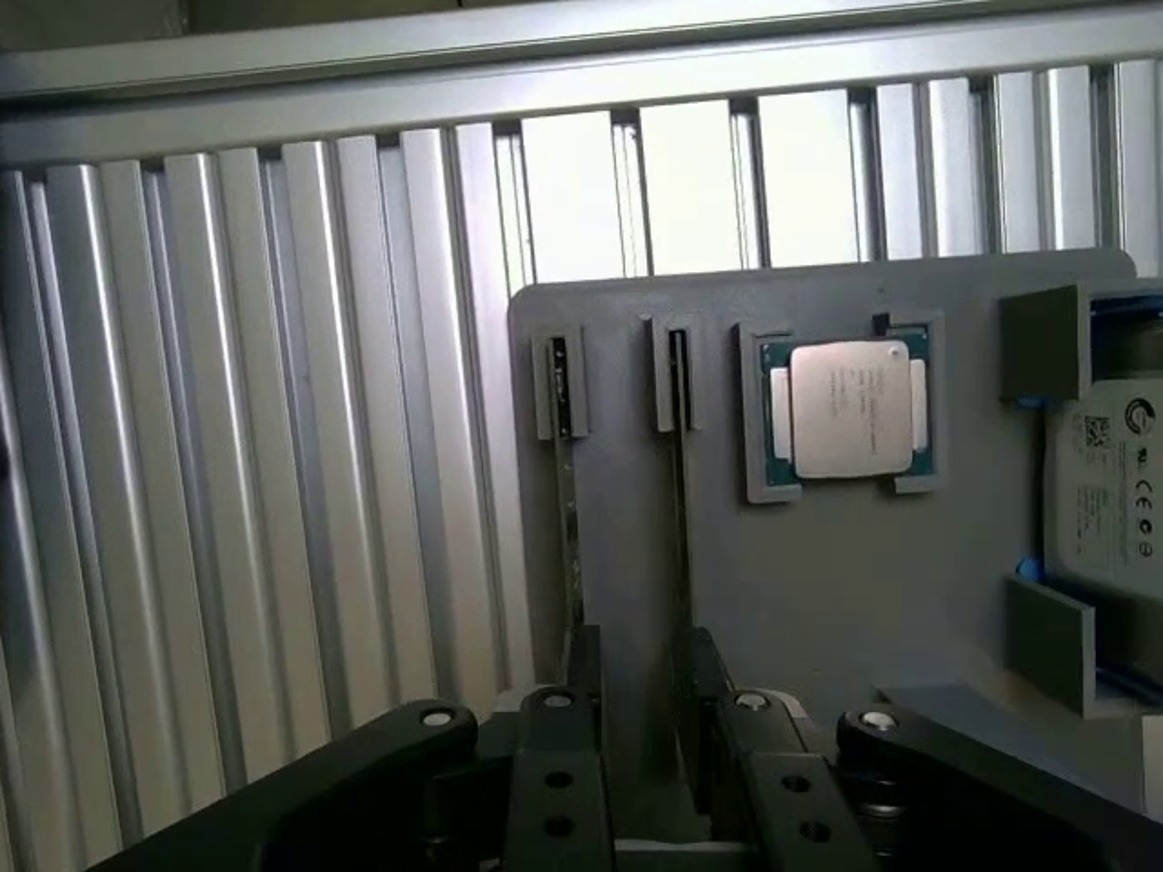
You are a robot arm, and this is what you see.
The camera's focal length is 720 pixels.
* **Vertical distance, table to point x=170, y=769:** 0 millimeters.
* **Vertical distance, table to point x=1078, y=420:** 31 millimeters.
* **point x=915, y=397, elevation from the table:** 21 millimeters.
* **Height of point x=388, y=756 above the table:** 158 millimeters.
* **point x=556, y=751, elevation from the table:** 156 millimeters.
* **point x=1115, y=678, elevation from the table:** 43 millimeters.
